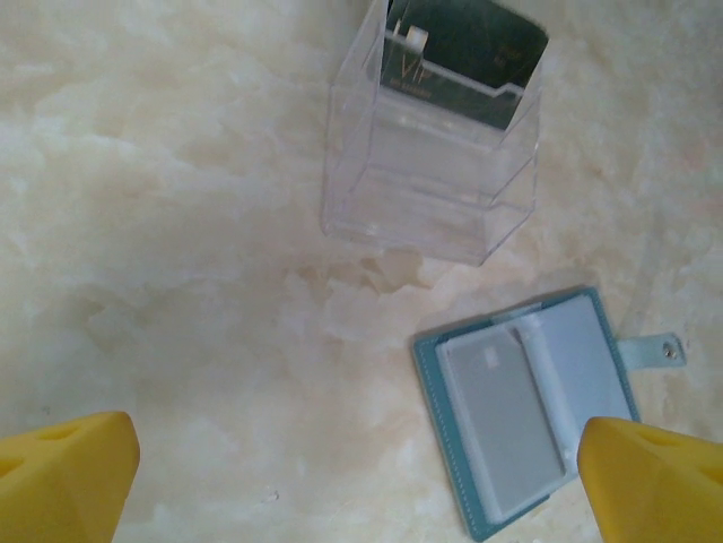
Question: Can you estimate how far the holder seen at <531, 407> is from the grey card seen at <504, 423> (centimeters)? No need to be exact. Say it as you would aloud.
Answer: two centimetres

Question: Using depth, how far is the point at <208, 248> from the point at <608, 479> (centimeters)? No need to be exact. Say it as you would aloud.
Answer: seventeen centimetres

Question: So how far away from us is the point at <208, 248> in this picture (centimeters)? No need to be exact. Say it as you would aloud.
Answer: twenty centimetres

Question: what depth is the grey card seen at <504, 423> at
Report lengths in centimeters. No need to be exact. Say it as you would aloud.
Answer: twenty-four centimetres

Question: Please estimate how far the point at <192, 260> lies from the point at <401, 308>. Report lengths in centimeters. No need to be exact. Say it as you would aloud.
Answer: eleven centimetres

Question: Please tell me the depth of the holder seen at <531, 407> as seen from the camera. Report lengths in centimeters. No need to be exact. Say it as you would aloud.
Answer: twenty-five centimetres

Question: The point at <192, 260> or the point at <59, 517>: which one is nearer the camera?
Answer: the point at <59, 517>

